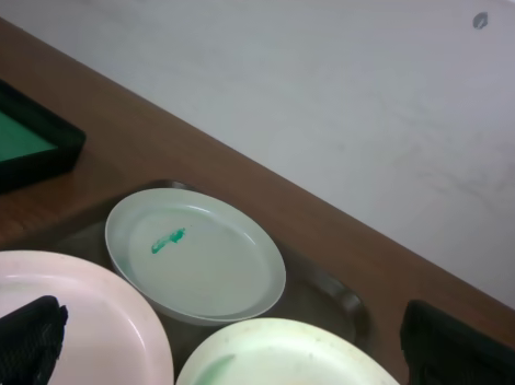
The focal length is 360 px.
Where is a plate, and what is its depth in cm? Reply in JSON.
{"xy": [195, 254], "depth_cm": 38.2}
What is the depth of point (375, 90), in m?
0.564
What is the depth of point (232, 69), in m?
0.641
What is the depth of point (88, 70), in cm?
75.2
